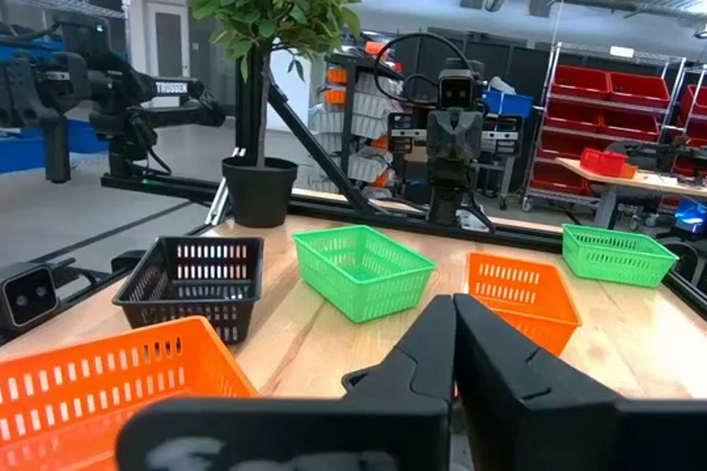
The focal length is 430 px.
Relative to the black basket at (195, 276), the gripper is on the right.
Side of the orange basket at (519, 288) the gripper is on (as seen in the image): left
